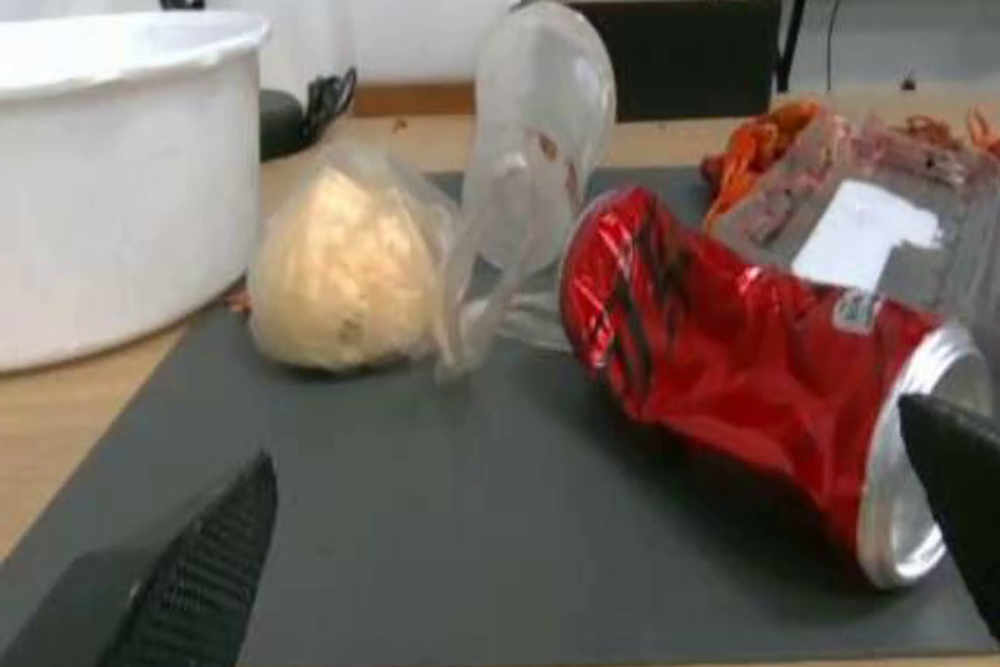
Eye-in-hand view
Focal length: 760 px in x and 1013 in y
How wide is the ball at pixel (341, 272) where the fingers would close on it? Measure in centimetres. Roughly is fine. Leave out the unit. 8
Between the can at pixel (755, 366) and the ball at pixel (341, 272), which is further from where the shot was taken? ball
